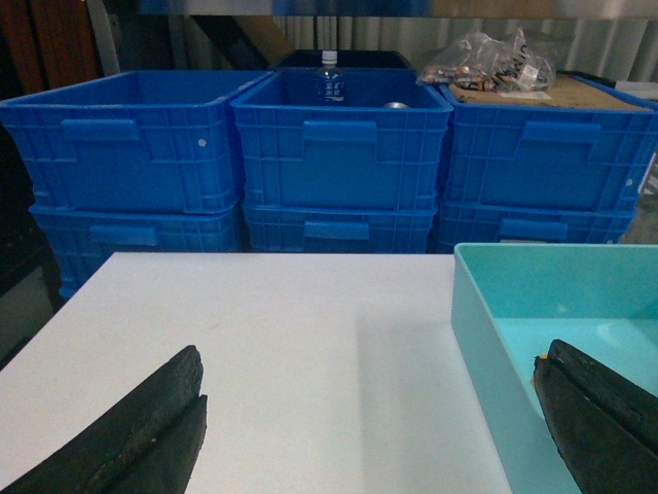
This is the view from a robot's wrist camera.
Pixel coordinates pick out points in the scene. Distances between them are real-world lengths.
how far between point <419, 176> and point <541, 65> ~42 cm
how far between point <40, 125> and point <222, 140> ~24 cm
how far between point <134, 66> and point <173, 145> ~63 cm
